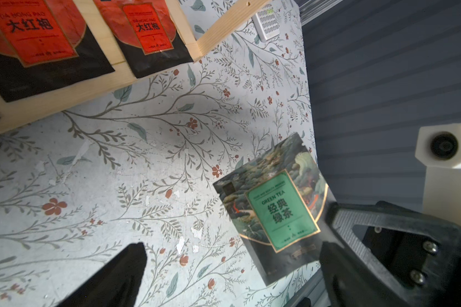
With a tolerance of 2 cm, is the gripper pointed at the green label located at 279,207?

nope

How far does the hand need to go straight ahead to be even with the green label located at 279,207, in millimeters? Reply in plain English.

For the fingertips to be even with the green label located at 279,207, the arm must advance 44 mm.

